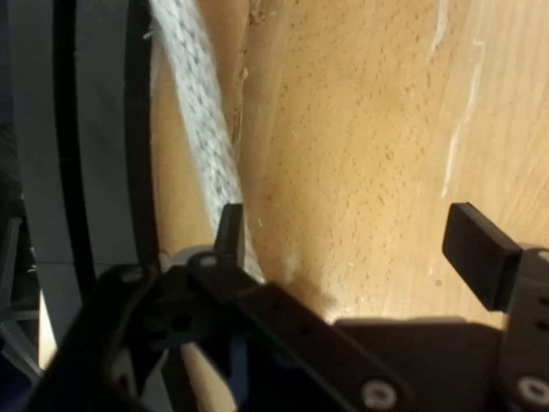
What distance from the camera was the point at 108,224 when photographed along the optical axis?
202mm

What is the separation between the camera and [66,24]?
19.1 centimetres

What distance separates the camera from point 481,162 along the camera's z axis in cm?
21.5

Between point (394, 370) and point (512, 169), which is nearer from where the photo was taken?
point (394, 370)

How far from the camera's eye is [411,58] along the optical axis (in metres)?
0.21

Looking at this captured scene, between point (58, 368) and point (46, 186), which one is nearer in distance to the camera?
point (58, 368)

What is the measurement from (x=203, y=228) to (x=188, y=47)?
0.09 metres

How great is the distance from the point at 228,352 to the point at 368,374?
0.146ft

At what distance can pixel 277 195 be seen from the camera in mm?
252

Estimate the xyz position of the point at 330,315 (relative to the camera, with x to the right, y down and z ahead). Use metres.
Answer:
(0.034, 0.068, 0.258)

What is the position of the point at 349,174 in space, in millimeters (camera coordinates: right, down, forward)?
(42, -18, 237)

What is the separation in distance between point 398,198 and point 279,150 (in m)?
0.07

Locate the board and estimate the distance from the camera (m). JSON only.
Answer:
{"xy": [101, 143], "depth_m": 0.193}

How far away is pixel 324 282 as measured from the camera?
0.835 feet

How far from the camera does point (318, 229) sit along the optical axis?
24.9 cm

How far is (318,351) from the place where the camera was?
0.246ft

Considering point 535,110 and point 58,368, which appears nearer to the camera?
point 58,368

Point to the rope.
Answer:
(205, 129)

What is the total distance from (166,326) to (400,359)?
2.41 inches
